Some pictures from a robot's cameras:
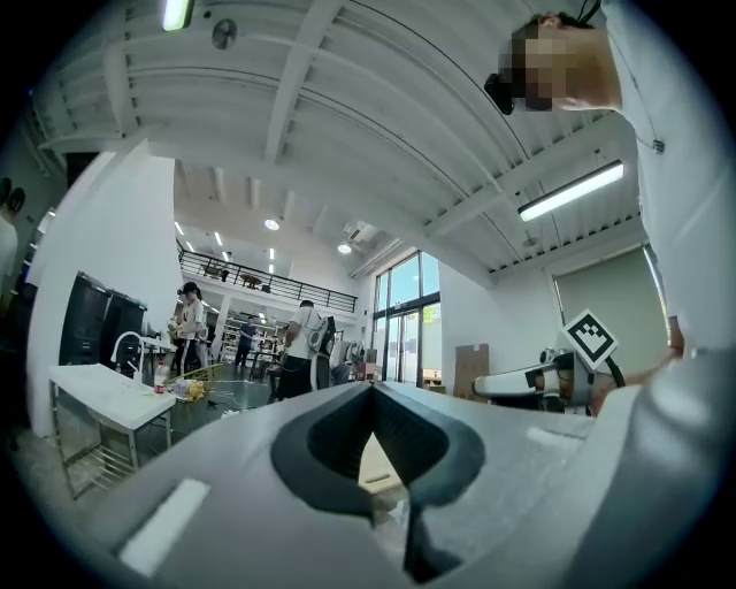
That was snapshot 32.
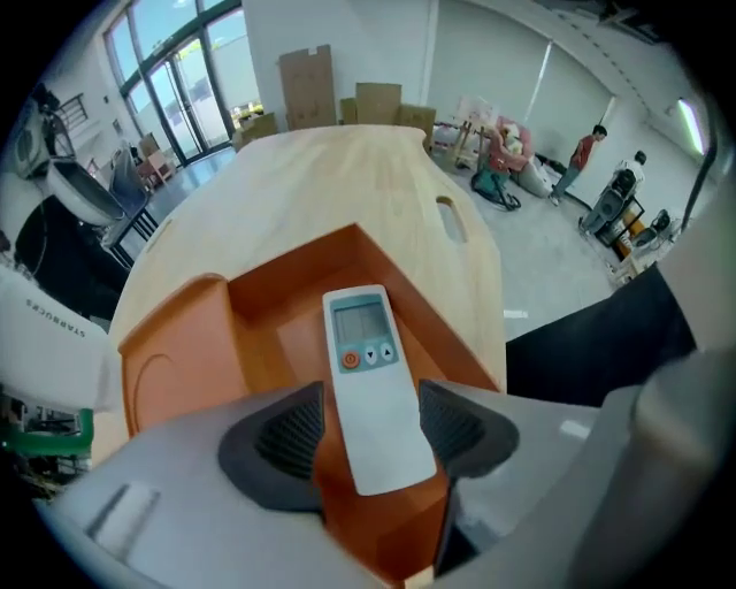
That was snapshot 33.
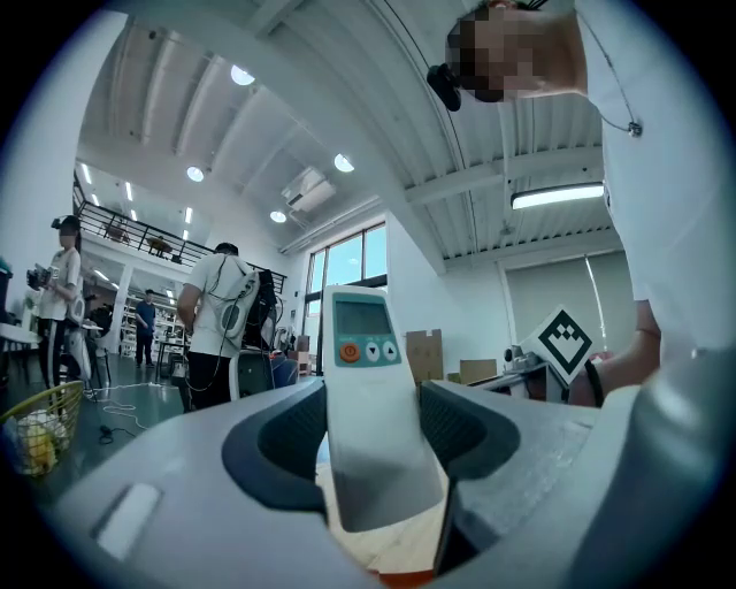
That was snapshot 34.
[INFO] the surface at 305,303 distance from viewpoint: 561 centimeters.
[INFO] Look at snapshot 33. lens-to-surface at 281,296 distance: 17 centimeters.
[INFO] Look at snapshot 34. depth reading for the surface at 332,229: 521 centimeters.
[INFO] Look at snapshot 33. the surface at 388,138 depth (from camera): 45 centimeters.
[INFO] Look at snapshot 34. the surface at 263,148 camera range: 346 centimeters.
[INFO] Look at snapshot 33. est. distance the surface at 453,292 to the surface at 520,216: 202 centimeters.
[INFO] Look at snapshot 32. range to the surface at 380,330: 616 centimeters.
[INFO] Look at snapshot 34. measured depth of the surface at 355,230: 501 centimeters.
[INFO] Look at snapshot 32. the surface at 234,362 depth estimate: 445 centimeters.
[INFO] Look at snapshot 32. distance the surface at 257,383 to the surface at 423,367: 402 centimeters.
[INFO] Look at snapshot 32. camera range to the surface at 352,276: 780 centimeters.
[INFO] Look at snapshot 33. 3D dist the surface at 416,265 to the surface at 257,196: 34 centimeters.
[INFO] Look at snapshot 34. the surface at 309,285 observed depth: 578 centimeters.
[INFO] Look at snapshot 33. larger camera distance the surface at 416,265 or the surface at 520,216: The surface at 520,216.
